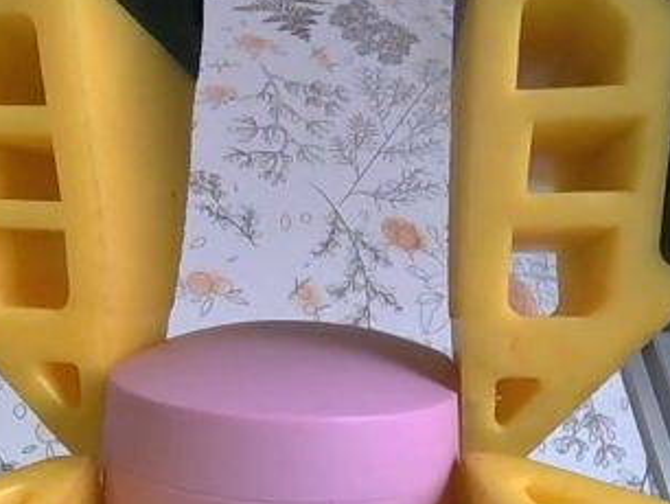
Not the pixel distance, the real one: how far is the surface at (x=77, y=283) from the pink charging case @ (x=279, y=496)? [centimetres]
A straight line from the surface at (x=77, y=283) to the pink charging case @ (x=279, y=496) would be 3.4 cm long.

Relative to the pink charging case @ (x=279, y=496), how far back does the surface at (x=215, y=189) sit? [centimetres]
The surface at (x=215, y=189) sits deeper in the scene than the pink charging case @ (x=279, y=496), by 33.6 cm.

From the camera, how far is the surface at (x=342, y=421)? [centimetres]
In camera coordinates, the surface at (x=342, y=421) has a depth of 8.1 cm.

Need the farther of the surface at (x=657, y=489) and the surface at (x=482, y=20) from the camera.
Of the surface at (x=657, y=489) and the surface at (x=482, y=20), the one farther from the camera is the surface at (x=657, y=489).

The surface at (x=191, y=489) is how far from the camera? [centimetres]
Looking through the camera, the surface at (x=191, y=489) is about 8.2 cm away.

